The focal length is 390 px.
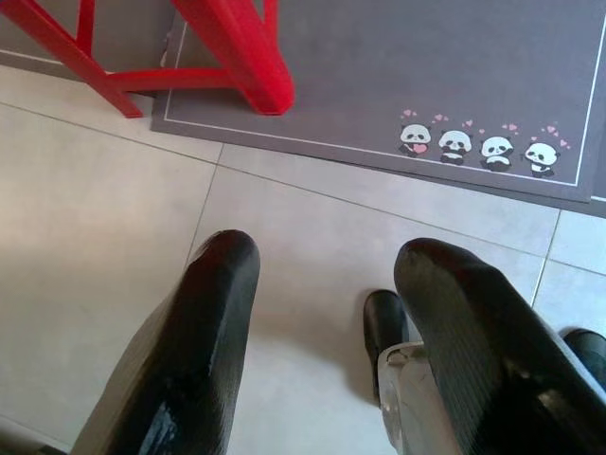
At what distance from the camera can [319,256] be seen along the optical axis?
2.201 feet

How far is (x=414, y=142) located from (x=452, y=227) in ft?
0.508

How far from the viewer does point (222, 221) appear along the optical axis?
2.309 feet

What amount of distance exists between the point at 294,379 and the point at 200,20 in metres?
0.557

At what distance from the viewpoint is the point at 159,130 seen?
73.1 cm

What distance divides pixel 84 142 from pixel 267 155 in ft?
1.240

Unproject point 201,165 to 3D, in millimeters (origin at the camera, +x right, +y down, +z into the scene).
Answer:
(-195, -114, 716)

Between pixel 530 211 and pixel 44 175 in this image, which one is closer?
pixel 530 211

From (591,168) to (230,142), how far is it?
60.3 cm

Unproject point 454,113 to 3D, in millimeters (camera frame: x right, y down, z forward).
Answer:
(247, -190, 643)

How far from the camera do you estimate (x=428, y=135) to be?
648 millimetres

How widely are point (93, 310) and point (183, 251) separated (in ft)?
0.720

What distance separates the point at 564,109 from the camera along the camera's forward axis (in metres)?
0.619

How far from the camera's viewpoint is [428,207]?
2.123 feet

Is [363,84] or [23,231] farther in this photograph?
[23,231]

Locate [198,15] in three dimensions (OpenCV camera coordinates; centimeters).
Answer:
(-12.2, -23.8, 43.2)

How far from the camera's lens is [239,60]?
517 millimetres

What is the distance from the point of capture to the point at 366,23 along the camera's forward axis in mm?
673

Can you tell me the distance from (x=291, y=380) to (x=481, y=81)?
0.599 m

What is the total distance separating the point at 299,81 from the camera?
68.6 centimetres
